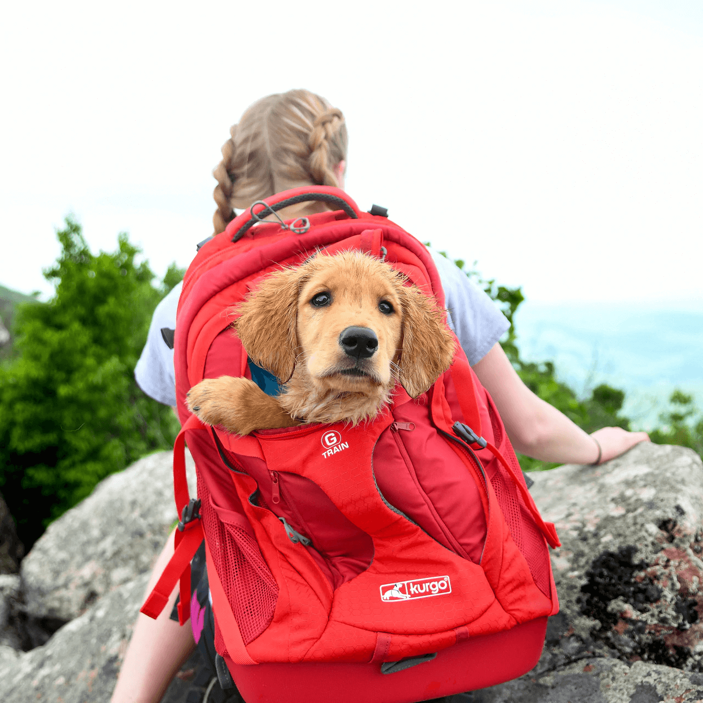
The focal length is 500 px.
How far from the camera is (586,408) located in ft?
14.3

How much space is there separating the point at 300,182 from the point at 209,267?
58cm

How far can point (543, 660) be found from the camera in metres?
1.64

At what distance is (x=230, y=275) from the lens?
4.25 feet

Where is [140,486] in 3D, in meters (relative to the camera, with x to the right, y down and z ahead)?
(-1.97, 1.26, 4.64)

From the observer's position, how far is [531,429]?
183 cm

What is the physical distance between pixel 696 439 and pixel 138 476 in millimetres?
5108

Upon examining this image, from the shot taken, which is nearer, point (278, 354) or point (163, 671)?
point (278, 354)

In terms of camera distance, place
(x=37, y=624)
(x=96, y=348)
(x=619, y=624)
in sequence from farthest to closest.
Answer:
(x=96, y=348) → (x=37, y=624) → (x=619, y=624)

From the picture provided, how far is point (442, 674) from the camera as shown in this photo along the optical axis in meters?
1.26

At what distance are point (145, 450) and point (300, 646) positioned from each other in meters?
11.0

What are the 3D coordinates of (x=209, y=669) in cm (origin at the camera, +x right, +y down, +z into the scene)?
(-48, 107, 167)

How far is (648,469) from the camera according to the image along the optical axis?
1.98 metres

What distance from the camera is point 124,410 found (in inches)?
433

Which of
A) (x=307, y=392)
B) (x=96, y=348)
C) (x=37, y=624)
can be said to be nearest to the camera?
(x=307, y=392)

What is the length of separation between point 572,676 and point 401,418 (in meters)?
1.06

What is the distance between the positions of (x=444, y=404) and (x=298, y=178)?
0.98m

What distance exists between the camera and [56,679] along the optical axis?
7.66 ft

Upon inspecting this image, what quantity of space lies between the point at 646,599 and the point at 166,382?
1885 mm

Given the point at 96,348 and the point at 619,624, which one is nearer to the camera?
the point at 619,624

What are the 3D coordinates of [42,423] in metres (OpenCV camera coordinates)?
(-6.83, 1.58, 10.98)

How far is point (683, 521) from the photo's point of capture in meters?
1.73

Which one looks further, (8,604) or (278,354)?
(8,604)
